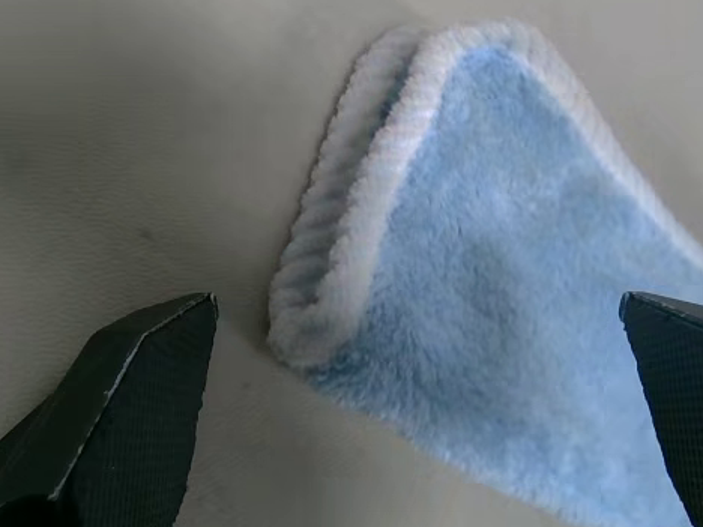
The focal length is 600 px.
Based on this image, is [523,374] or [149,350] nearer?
[149,350]

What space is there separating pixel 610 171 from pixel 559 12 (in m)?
0.070

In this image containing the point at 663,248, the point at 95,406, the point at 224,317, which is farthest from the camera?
the point at 663,248

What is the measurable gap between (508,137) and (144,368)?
99 millimetres

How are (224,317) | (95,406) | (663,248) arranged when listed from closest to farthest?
(95,406) < (224,317) < (663,248)

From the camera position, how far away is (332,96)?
12.2 centimetres

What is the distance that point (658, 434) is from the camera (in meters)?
0.088

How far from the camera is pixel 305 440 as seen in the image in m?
0.103

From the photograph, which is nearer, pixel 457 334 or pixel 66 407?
pixel 66 407

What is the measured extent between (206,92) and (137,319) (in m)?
0.045

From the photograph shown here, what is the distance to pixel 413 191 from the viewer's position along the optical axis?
119 millimetres

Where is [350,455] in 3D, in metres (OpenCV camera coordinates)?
(0.000, 0.035, 0.107)

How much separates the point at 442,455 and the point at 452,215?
49 mm

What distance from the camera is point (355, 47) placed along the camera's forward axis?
0.131 m

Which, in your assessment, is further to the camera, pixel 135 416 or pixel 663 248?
pixel 663 248

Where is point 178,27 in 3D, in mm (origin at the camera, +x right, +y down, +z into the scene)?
(-31, -42, 106)

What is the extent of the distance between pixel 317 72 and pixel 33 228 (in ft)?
0.208

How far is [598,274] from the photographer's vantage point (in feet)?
0.503

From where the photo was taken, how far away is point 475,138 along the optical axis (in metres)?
0.131

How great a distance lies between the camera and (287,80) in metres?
0.117

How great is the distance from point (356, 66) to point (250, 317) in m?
0.060

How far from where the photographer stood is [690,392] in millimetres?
79

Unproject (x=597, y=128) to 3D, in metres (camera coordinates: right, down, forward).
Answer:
(0.068, -0.038, 0.163)
